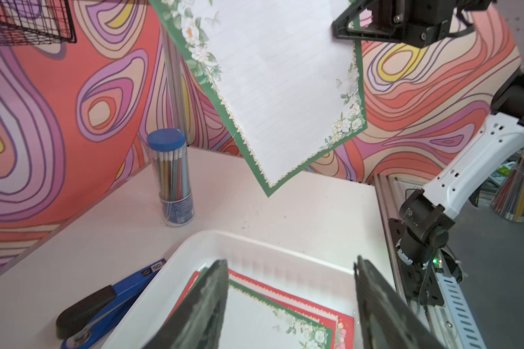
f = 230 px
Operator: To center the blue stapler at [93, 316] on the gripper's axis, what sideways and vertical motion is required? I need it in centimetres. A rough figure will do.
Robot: Left 28 centimetres / down 26 centimetres
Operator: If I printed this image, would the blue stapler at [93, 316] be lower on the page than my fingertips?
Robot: Yes
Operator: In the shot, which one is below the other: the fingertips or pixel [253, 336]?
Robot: Pixel [253, 336]
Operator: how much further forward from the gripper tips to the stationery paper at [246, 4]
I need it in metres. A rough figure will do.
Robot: 0.15 metres
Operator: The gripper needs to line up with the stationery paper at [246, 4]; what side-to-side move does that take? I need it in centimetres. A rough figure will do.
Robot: Left 4 centimetres
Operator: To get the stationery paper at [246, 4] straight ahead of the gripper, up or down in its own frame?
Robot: Up
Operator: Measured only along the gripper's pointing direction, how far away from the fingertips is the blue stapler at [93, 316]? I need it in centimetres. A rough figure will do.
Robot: 12 centimetres
